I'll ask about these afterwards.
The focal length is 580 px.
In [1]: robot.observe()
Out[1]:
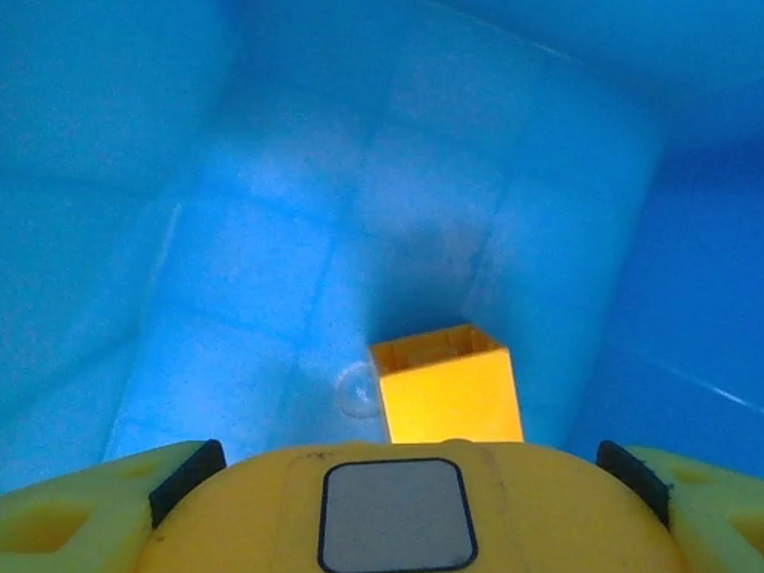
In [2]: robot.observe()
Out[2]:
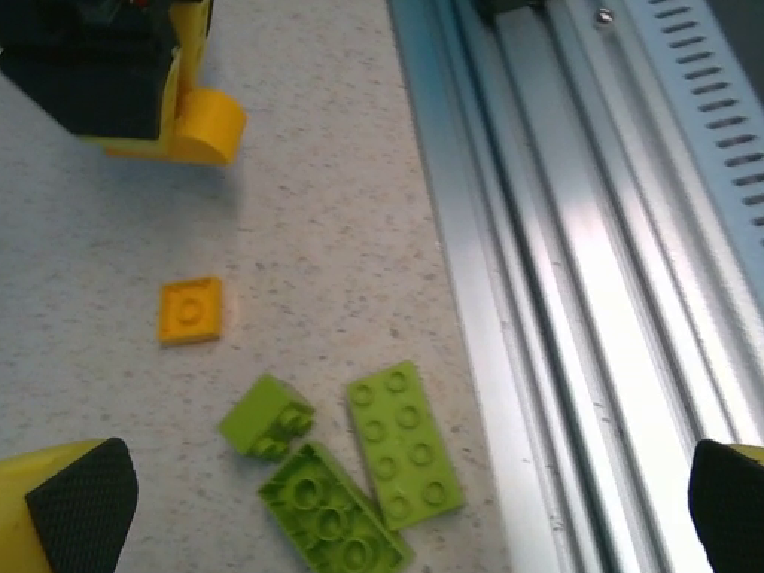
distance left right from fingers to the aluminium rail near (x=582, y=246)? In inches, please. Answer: right by 3.2 inches
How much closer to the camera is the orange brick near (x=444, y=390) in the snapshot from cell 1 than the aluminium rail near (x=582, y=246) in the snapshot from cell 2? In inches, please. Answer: 5.5 inches
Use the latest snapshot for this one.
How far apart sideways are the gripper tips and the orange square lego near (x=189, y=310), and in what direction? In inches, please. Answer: left by 4.6 inches
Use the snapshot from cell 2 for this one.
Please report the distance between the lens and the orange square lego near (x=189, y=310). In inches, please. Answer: 11.9 inches
